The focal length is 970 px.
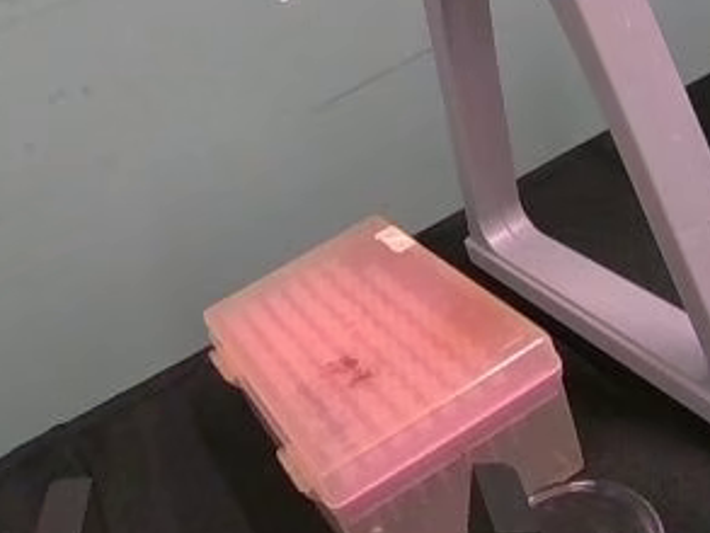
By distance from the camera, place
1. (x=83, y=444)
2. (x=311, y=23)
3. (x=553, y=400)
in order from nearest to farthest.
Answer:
(x=553, y=400) → (x=83, y=444) → (x=311, y=23)

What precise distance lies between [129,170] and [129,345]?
14.2 cm

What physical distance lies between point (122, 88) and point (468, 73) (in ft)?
1.258

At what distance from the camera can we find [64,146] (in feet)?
2.174

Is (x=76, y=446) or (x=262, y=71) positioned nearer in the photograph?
(x=76, y=446)

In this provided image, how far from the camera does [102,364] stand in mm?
742

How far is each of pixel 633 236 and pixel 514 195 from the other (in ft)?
0.159

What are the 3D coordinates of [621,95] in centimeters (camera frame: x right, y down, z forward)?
(7.0, -4.6, 25.9)

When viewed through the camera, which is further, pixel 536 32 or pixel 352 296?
pixel 536 32

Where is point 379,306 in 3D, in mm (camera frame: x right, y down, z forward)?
(7, 12, 320)

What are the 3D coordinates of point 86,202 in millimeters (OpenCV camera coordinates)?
(-196, -46, 685)

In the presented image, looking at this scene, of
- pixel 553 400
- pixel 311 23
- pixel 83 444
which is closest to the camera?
pixel 553 400

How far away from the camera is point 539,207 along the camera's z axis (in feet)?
1.386

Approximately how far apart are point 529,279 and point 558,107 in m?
0.468

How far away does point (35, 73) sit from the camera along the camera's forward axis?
0.632 metres

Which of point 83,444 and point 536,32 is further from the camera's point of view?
point 536,32

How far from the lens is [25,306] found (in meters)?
0.701

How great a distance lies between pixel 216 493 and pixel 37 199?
38.2cm

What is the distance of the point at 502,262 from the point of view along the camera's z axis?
1.234ft

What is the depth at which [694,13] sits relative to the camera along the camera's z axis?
32.20 inches

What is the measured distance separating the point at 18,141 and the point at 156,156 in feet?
0.328

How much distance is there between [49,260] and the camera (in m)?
0.693

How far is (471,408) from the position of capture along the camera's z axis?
0.270 meters
